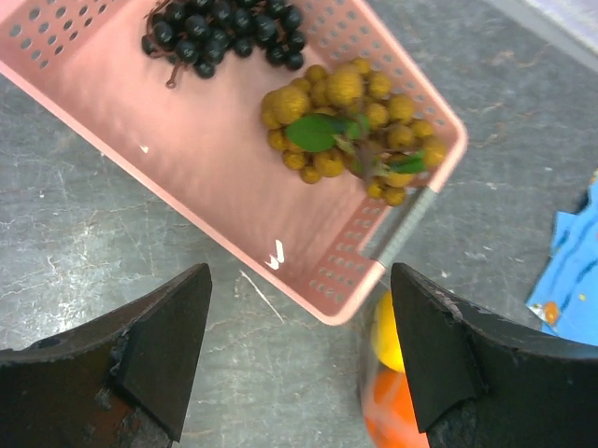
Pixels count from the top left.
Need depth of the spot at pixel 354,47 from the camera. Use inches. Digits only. 12.3
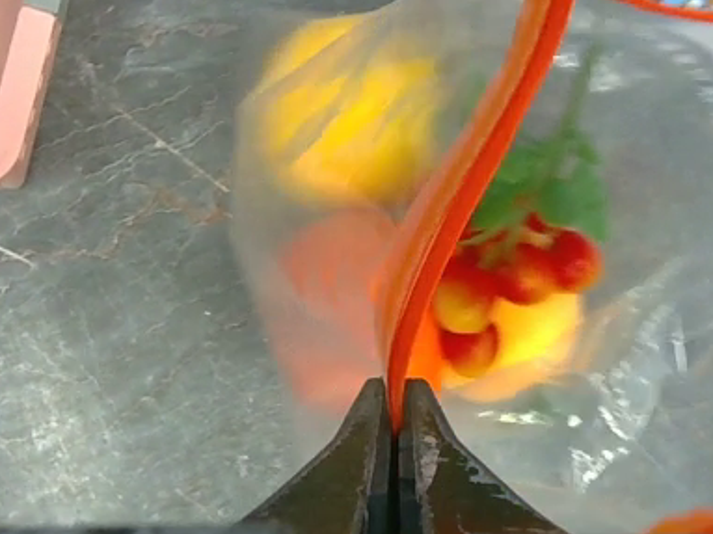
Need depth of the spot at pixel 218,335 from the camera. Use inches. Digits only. 13.4
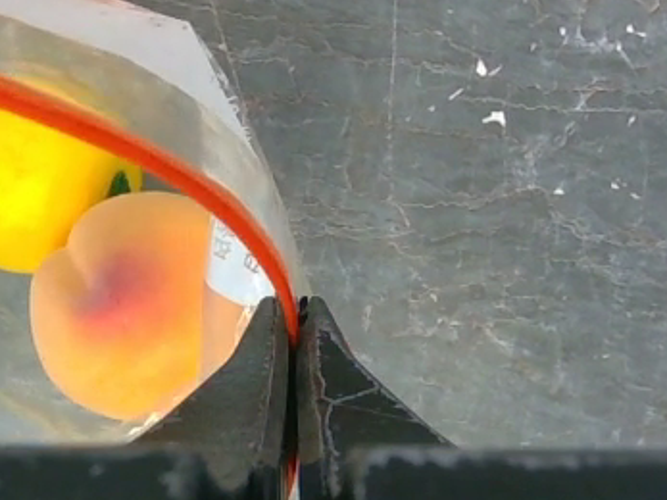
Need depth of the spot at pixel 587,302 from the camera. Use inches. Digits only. 14.4
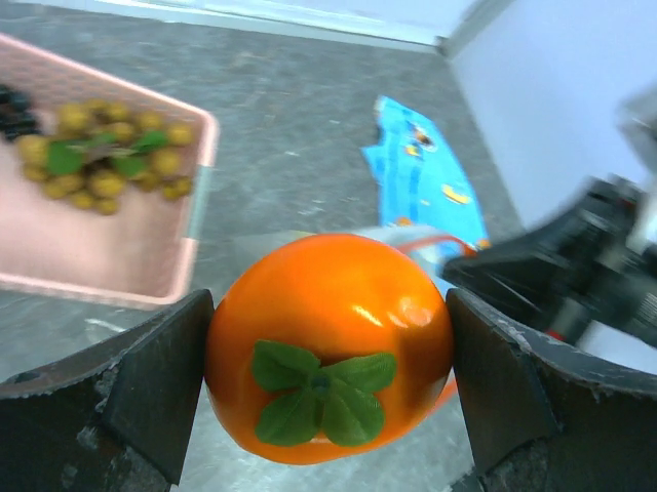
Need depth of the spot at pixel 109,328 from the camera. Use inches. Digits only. 15.1
